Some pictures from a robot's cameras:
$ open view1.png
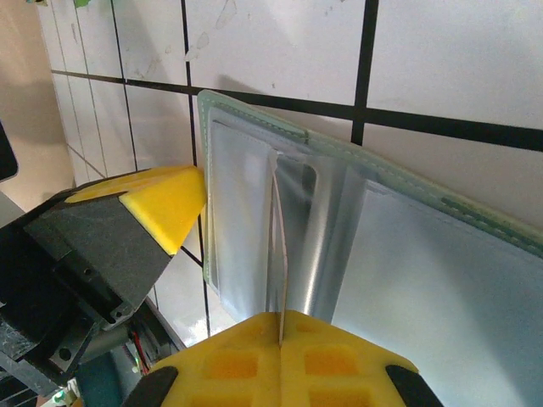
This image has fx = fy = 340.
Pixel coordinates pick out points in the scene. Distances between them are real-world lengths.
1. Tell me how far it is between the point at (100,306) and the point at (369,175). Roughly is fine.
14 cm
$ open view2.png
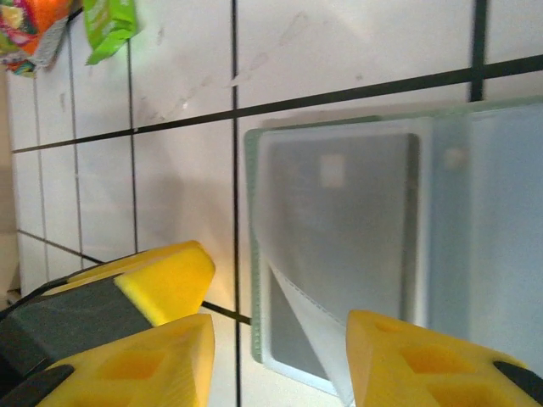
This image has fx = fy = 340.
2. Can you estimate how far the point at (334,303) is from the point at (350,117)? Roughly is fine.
7 cm
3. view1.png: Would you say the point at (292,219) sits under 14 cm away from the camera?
Yes
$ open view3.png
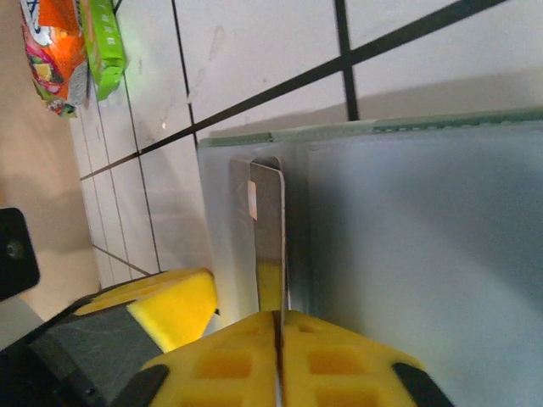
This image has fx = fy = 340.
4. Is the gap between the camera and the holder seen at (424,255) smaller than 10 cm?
Yes
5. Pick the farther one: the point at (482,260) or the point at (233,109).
The point at (233,109)
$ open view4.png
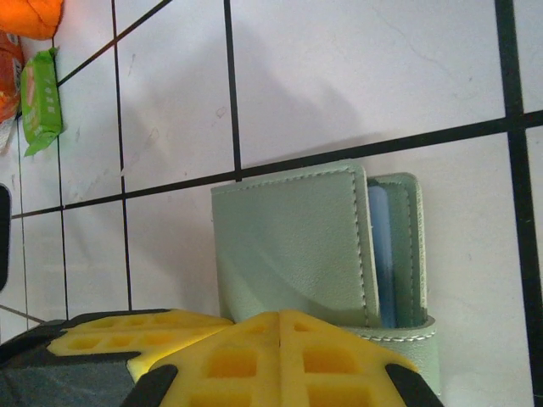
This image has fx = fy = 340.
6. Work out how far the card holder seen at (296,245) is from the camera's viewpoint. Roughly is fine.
10 cm
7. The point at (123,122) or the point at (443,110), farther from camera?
The point at (123,122)
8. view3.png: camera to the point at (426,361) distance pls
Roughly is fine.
8 cm
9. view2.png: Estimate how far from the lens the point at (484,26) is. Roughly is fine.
9 cm
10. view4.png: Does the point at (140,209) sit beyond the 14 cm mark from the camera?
Yes
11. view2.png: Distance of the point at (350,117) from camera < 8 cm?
No
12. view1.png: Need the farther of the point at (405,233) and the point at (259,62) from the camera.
The point at (259,62)
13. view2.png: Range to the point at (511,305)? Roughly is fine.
8 cm
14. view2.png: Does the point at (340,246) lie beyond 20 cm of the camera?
No
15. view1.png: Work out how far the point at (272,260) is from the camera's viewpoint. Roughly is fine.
12 cm
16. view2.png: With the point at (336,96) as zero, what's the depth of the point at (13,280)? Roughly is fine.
37 cm
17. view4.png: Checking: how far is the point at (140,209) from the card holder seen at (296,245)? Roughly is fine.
13 cm
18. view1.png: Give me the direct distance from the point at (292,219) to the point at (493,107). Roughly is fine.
6 cm
